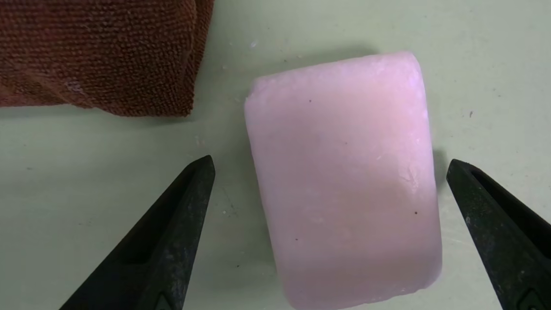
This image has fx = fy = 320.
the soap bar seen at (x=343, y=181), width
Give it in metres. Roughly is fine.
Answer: 0.06
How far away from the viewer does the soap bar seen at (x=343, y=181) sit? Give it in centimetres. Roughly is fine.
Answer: 10
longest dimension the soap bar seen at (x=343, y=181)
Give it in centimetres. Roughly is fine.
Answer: 8
